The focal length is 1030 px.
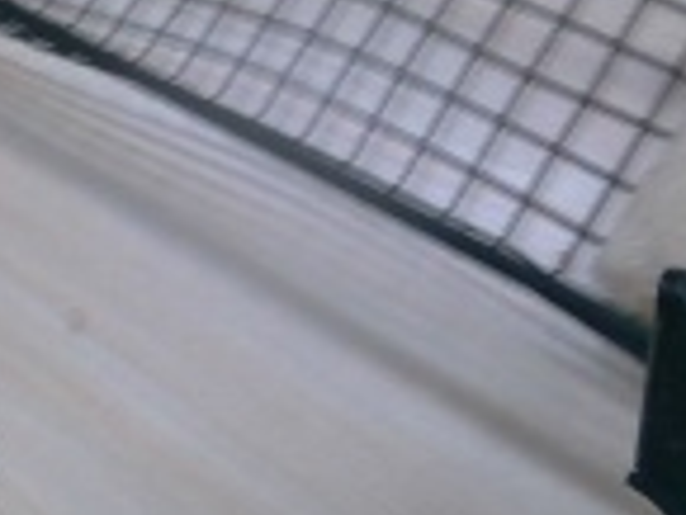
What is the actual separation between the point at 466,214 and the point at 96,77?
0.106 meters

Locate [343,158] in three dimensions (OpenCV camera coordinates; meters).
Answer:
(-0.001, -0.023, 0.241)

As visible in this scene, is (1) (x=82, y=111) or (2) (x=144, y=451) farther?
(1) (x=82, y=111)

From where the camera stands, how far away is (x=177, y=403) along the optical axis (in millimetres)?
237

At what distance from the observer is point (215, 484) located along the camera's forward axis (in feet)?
0.752

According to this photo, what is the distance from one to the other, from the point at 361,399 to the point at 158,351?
0.051 metres

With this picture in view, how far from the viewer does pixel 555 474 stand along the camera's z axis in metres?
0.210

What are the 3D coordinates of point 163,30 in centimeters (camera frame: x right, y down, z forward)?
(-4.7, -5.9, 26.5)

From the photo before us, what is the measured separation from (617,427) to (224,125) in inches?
4.37

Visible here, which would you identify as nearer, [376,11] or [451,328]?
[451,328]

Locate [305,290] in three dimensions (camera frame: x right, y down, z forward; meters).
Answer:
(-0.009, 0.008, 0.235)

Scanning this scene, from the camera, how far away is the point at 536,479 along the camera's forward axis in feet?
0.692

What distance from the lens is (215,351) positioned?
238 millimetres

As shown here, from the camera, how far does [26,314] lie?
0.256 metres

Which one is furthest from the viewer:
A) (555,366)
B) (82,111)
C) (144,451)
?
(82,111)

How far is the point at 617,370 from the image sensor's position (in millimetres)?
212

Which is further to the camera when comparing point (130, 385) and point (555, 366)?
point (130, 385)

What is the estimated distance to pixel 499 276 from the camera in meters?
0.223

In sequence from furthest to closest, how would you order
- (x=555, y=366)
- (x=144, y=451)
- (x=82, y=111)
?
(x=82, y=111) → (x=144, y=451) → (x=555, y=366)

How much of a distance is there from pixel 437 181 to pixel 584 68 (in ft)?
0.128

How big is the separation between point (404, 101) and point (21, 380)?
0.381 ft

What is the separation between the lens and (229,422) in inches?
9.14

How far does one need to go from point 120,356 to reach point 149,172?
0.154 ft
